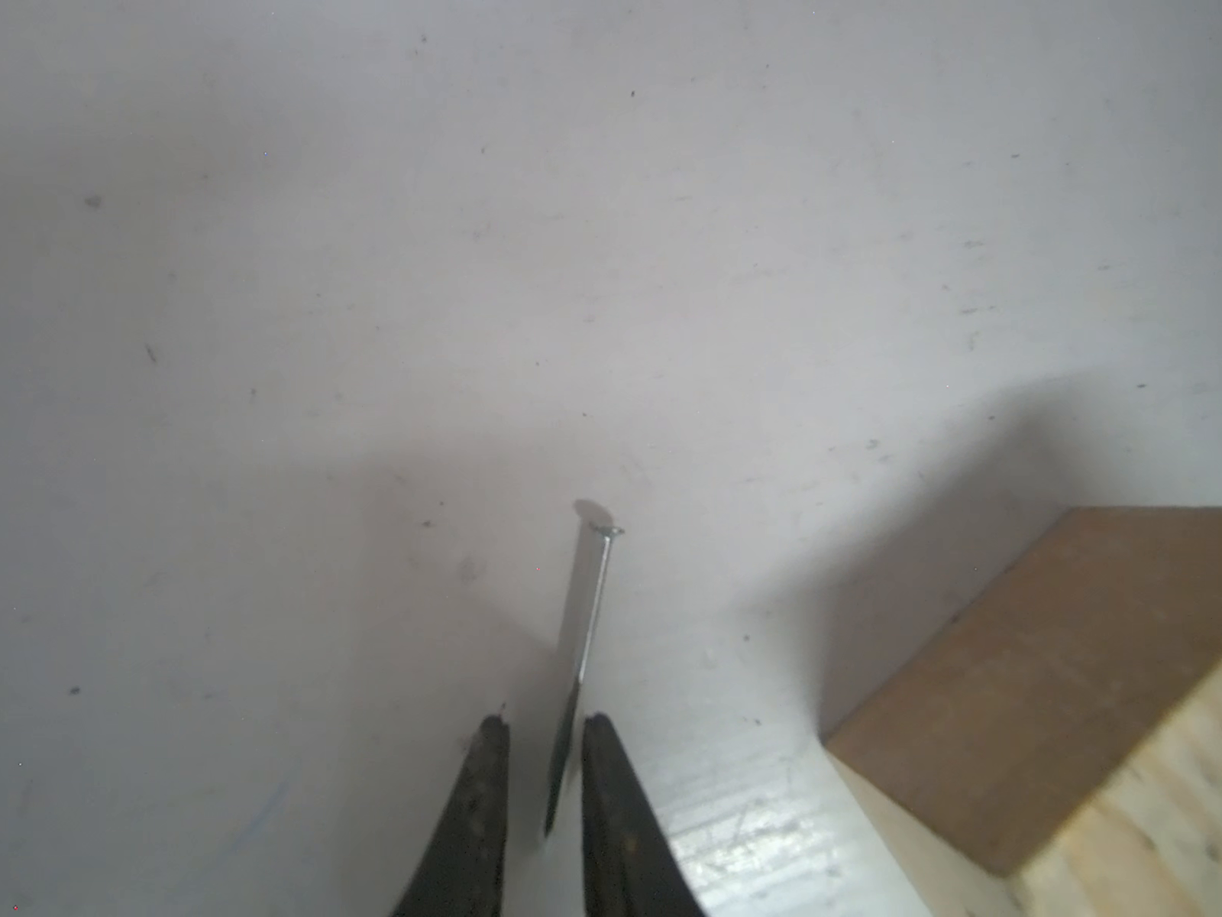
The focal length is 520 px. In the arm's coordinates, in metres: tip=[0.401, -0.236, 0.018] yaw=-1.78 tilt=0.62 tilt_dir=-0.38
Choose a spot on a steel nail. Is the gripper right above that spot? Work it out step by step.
Steel nail: pixel (594, 615)
Where the gripper would land: (539, 728)
Offset right in the picture ≈ 0.011 m
Offset up in the picture ≈ 0.021 m
Picture right, in the arm's axes = (cos(yaw), sin(yaw)) = (cos(-1.78), sin(-1.78)) = (-0.208, -0.978)
Picture up, in the arm's axes = (-sin(yaw), cos(yaw)) = (0.978, -0.208)
Move = offset right · picture right + offset up · picture up = 0.011 · (-0.208, -0.978) + 0.021 · (0.978, -0.208) = (0.018, -0.015) m
Goal = tip + move = (0.401, -0.236) + (0.018, -0.015) = (0.419, -0.251) m
Distance to move = √(0.018² + (-0.015)²) = 0.023 m
Lined up (within 0.02 m)? 0.023 ≥ 0.02, so no
